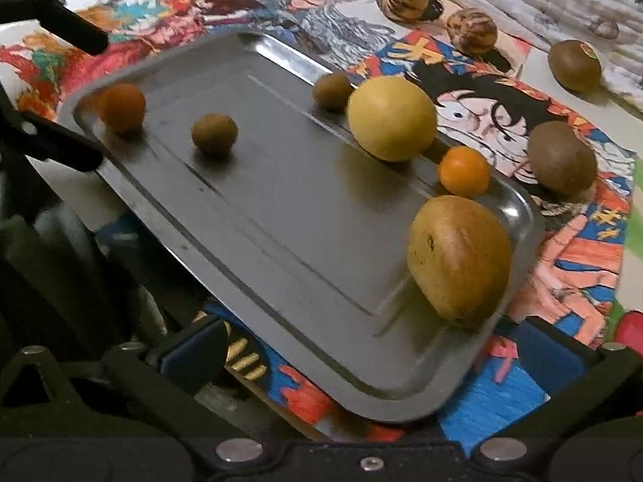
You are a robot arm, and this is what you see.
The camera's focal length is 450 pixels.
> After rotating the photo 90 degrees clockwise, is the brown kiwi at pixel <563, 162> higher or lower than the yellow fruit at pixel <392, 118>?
Lower
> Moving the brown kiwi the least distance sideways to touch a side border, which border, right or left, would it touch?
Right
